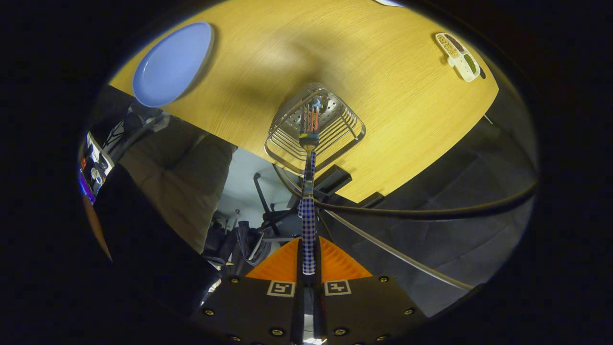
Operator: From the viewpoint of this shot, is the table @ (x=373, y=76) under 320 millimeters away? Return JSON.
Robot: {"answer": true}
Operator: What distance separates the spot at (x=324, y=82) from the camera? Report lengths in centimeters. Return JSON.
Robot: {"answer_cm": 17.9}
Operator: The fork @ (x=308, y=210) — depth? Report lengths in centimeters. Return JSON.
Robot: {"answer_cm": 12.8}
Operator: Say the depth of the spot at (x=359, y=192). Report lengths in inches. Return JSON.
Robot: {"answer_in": 13.9}
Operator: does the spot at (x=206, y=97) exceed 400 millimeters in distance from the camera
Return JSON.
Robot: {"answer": false}
